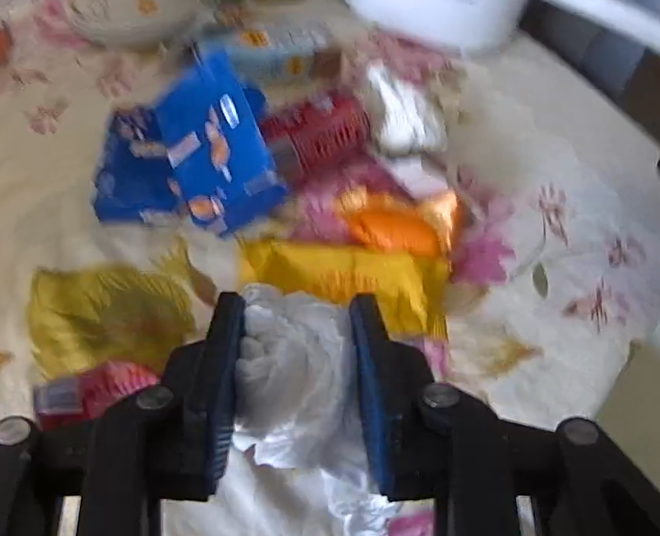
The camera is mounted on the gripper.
[request] If you stretched a string from the crumpled white bag near 296,360 straight to the worktop near 570,168, how long would it be?
[reply] around 36.0 centimeters
[request] If you stretched a string from the spot at 355,147 straight to the spot at 441,84, how long would it be?
[reply] around 16.2 centimeters
[request] If you stretched a string from the spot at 515,362 straight to the spot at 359,170, how long would it be?
[reply] around 17.3 centimeters
[request] If you stretched a string from the spot at 575,491 straight to the spot at 208,482, how long would it be?
[reply] around 6.0 centimeters
[request] depth of the crumpled white bag near 296,360
[reply] around 11.4 centimeters
[request] Estimate depth: the spot at 441,84.
[reply] around 41.2 centimeters
[request] Say the depth of the worktop near 570,168.
[reply] around 37.7 centimeters
